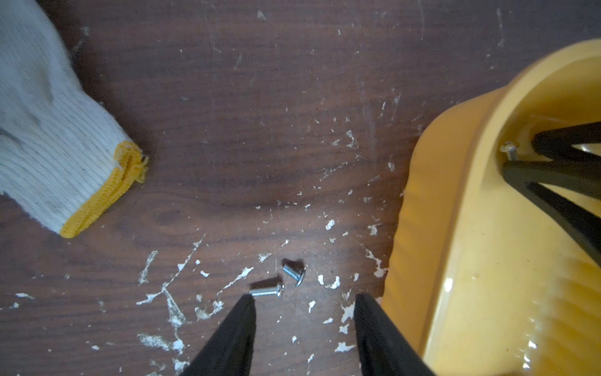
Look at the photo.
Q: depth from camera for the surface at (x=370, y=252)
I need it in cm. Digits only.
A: 15.3
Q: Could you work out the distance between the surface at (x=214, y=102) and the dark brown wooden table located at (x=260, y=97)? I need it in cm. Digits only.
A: 2.8
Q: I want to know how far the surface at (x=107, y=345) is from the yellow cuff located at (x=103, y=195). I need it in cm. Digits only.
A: 10.8
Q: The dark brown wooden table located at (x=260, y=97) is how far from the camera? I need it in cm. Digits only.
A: 13.2
